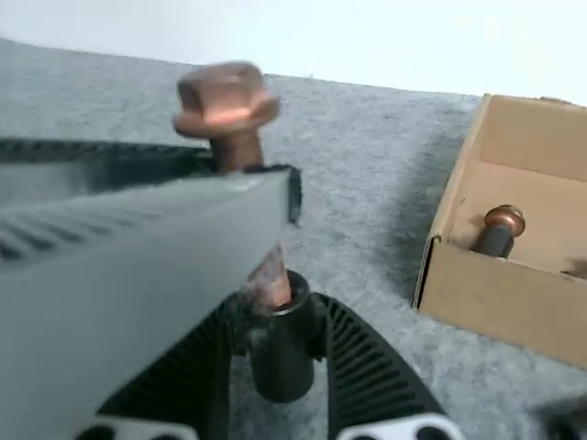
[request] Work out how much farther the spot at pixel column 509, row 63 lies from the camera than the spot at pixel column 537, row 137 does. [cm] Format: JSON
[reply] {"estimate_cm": 9.5}
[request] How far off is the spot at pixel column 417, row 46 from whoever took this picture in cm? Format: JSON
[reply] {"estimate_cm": 38.8}
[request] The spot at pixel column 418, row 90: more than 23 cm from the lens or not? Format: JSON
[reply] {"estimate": true}
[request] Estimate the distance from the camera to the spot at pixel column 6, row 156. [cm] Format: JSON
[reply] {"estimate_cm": 7.6}
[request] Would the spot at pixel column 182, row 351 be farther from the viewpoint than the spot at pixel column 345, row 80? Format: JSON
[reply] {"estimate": false}
